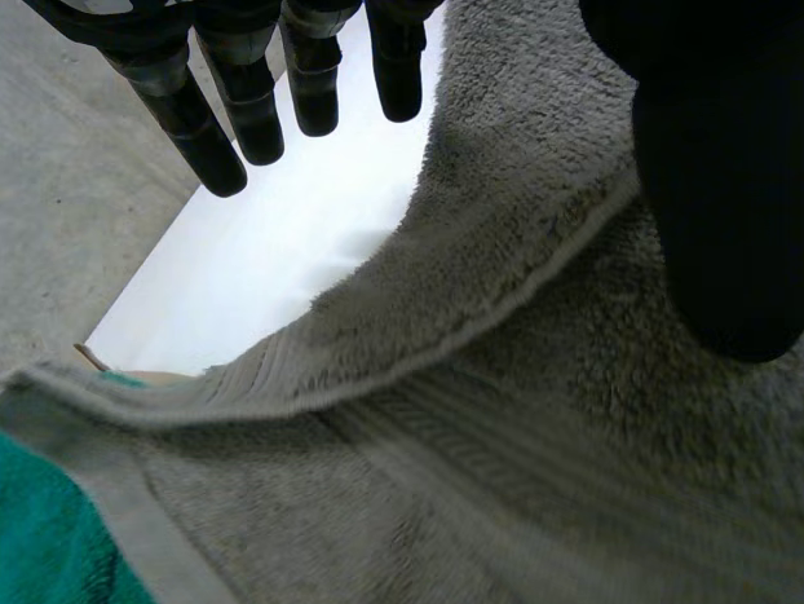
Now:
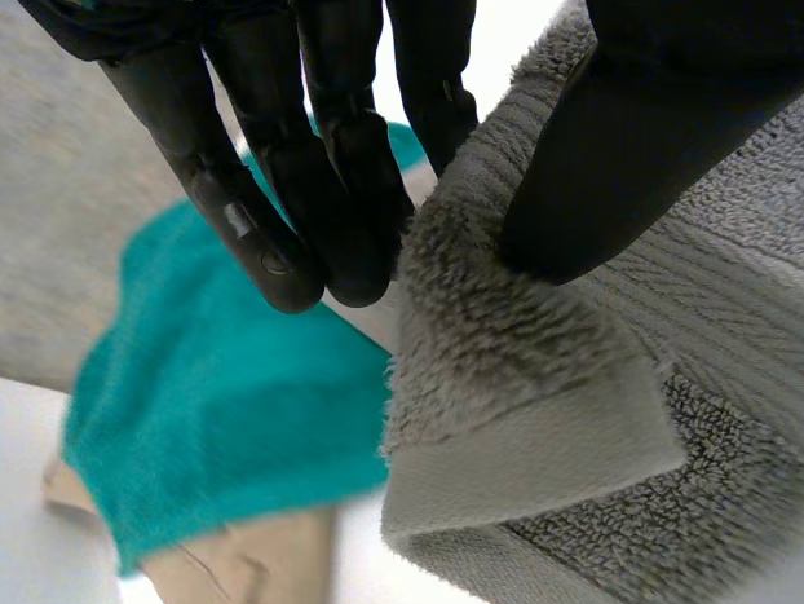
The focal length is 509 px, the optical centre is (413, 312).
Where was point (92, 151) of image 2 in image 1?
out of view
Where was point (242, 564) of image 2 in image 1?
out of view
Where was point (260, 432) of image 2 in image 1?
out of view
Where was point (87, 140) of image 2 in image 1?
out of view
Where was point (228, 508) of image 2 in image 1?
out of view
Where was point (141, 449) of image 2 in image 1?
out of view
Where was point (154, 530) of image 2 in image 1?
out of view
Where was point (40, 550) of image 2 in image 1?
out of view
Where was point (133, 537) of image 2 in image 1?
out of view
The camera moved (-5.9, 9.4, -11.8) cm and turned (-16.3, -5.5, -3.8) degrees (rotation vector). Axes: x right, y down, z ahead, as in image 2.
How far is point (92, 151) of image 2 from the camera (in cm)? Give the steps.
Match in image 1: out of view, so can't triangulate
Depth ≈ 53.3 cm
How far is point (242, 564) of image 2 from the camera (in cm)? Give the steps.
Match in image 1: out of view, so can't triangulate
Depth ≈ 25.6 cm
